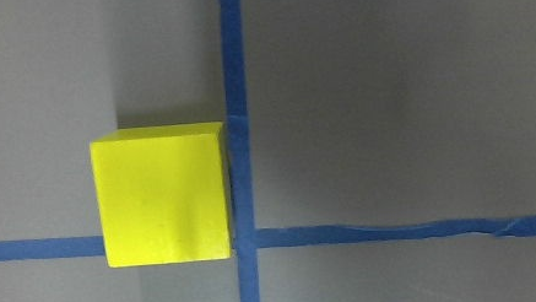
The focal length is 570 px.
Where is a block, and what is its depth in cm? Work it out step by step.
Position in the image: (161, 177)
Edge pixels: (98, 199), (227, 189)
Size in pixels = √((227 − 98)² + (199 − 189)²) = 129 px
Actual size ≈ 5.1 cm
Distance from the camera = focal length × actual size ÷ size in pixels = 570 × 5.1 ÷ 129 = 22.5 cm
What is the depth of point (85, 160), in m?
0.268
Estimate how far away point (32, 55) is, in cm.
25.7
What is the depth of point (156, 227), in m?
0.226
